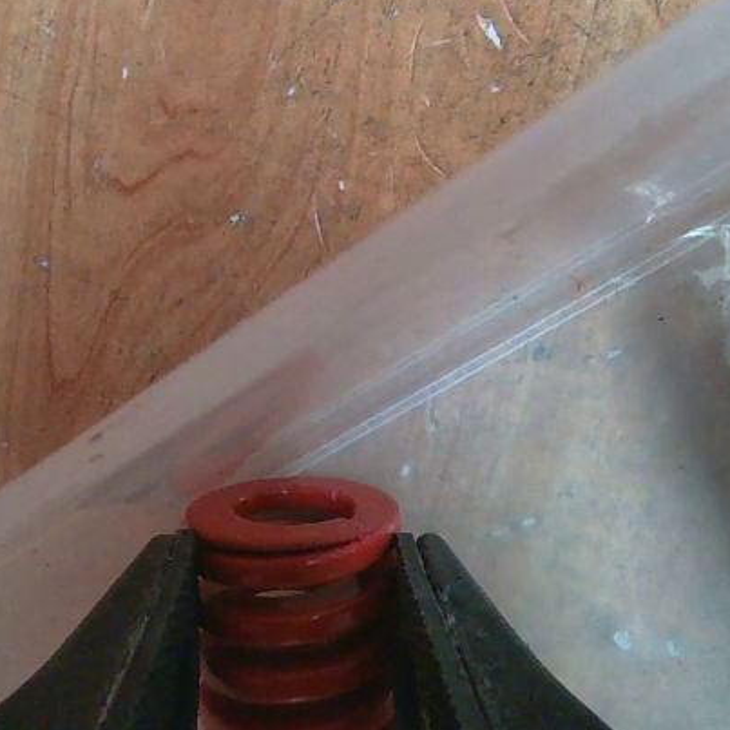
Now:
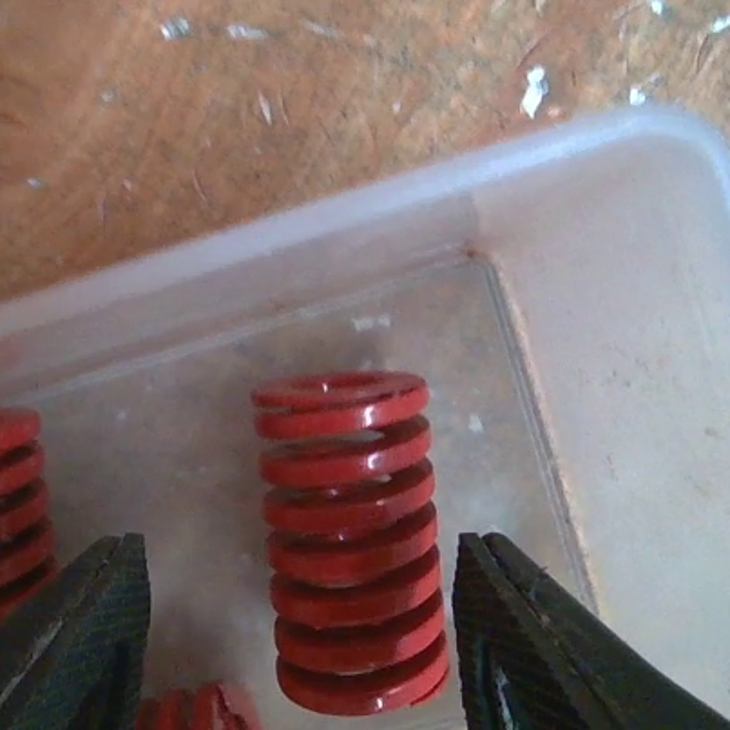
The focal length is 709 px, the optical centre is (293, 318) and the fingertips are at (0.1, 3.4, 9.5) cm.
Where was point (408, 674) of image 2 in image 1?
out of view
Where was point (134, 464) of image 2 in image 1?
[437, 528]
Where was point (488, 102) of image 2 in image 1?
out of view
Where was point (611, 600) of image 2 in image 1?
out of view
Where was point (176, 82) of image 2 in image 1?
[368, 42]
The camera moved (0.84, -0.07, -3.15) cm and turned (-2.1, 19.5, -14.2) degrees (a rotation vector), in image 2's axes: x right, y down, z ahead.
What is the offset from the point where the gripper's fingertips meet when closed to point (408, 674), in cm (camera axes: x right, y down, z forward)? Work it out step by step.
Same point in image 1: out of view, so can't triangulate
Estimated depth ~ 10.9 cm
Right of the camera = (x - centre x) * depth / focal length = (408 - 293) * 10.9 / 709 = 1.8 cm
Down from the camera = (y - centre y) * depth / focal length = (674 - 318) * 10.9 / 709 = 5.5 cm
Offset = (right, down, depth) - fingertips = (1.8, 5.5, 10.9) - (0.1, 3.4, 9.5) = (1.7, 2.1, 1.4) cm
Between the fingers? no
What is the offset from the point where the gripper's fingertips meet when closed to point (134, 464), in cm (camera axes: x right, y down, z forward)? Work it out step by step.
Same point in image 1: (437, 528)
Lens distortion: small
With the camera's turn undone = (437, 528) rotated by (2.1, -19.5, 14.2) degrees = (143, 499)
Disparity in y = 499 - 464 = 35 px
Pixels from centre = 499 - 318 = 181 px
Depth = (focal length * move down - pixels from centre * move ahead) / disparity = (709 * (-0.07) - 181 * (-3.15)) / 35 = (-49.63 - (-570.15)) / 35 = 520.52 / 35 = 14.9 cm
Right of the camera = (x - centre x) * depth / focal length = (134 - 293) * 14.9 / 709 = -3.3 cm
Down from the camera = (y - centre y) * depth / focal length = (464 - 318) * 14.9 / 709 = 3.1 cm
Offset = (right, down, depth) - fingertips = (-3.3, 3.1, 14.9) - (0.1, 3.4, 9.5) = (-3.4, -0.3, 5.4) cm
Between the fingers? no
